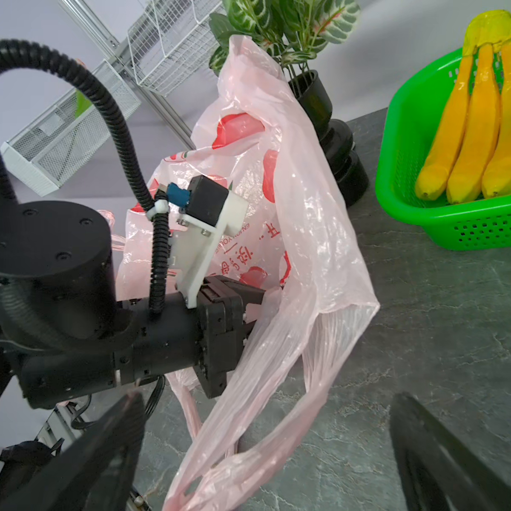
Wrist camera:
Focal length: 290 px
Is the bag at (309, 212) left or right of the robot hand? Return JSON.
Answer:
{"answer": "right"}
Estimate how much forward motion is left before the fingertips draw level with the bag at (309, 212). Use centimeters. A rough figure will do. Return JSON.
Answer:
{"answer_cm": 9}
